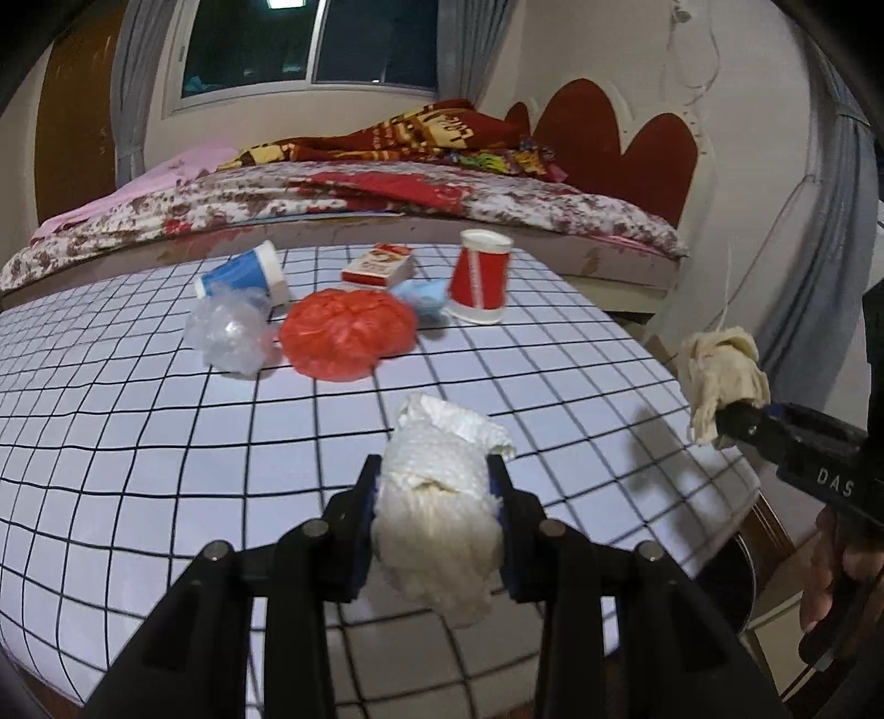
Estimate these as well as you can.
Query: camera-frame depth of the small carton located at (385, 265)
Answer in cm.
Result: That's 34.3 cm.
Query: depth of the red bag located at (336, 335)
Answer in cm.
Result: That's 23.9 cm.
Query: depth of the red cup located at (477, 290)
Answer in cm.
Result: That's 31.6 cm.
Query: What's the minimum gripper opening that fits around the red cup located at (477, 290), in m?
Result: Somewhere near 0.053 m.
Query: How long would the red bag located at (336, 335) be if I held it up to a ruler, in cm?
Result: Roughly 11.0 cm at its longest.
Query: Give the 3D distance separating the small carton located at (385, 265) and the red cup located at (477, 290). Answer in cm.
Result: Looks like 10.2 cm.
